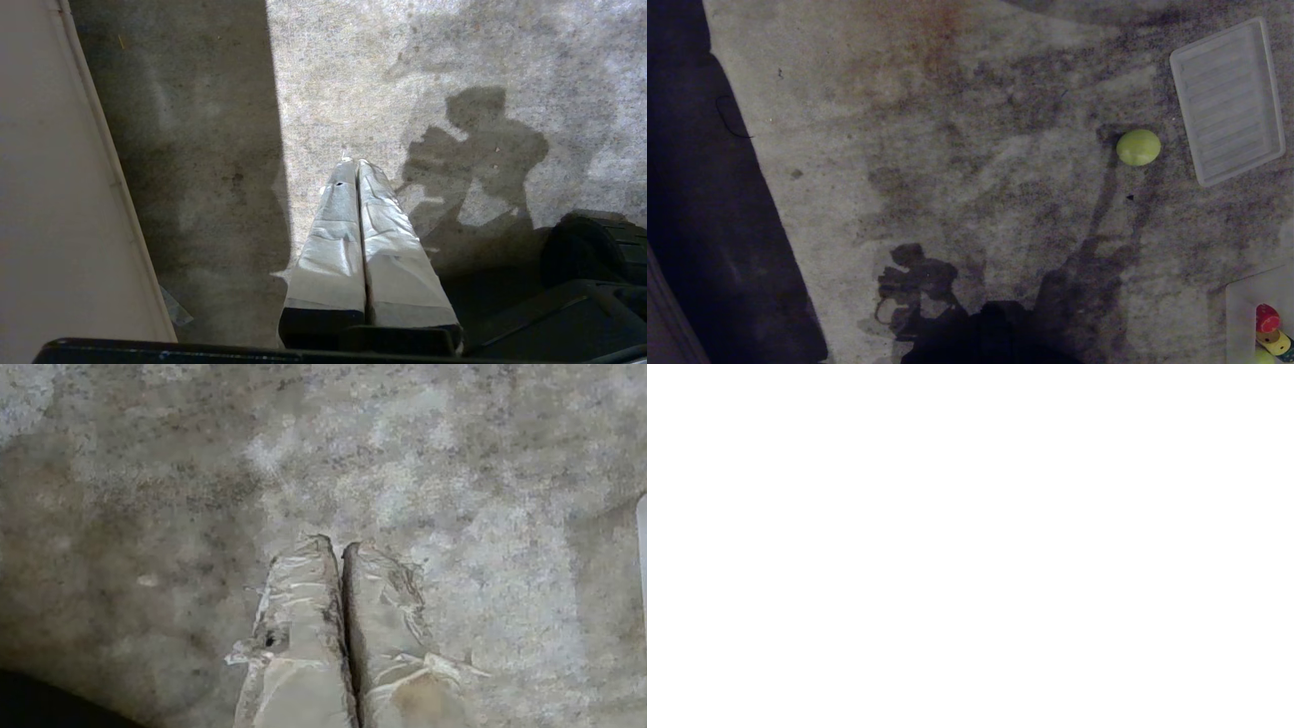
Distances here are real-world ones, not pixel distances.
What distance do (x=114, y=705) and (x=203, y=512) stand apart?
0.181 m

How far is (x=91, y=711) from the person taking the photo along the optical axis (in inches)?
17.98

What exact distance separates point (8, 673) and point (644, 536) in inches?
17.61

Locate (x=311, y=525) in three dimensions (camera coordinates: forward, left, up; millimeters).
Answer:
(434, 9, 12)

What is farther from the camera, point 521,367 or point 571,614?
point 571,614

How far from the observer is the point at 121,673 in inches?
18.97

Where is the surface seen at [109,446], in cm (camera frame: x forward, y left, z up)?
(41.2, 13.8, 6.3)

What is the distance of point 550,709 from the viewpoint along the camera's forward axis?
49.5 centimetres

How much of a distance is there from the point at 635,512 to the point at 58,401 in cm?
37.5

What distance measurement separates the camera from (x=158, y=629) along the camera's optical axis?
46.6cm

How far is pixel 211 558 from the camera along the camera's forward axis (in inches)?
17.46

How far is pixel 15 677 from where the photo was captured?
451 millimetres

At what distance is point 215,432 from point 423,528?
150 millimetres

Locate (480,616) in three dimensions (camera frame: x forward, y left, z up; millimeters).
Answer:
(462, -111, -51)

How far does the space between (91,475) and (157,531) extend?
56mm

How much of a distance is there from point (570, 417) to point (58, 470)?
325 millimetres

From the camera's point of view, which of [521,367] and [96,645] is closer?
[521,367]

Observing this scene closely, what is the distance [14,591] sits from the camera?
0.454 meters

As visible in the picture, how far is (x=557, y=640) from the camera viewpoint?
0.470 metres

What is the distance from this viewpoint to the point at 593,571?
0.448 m
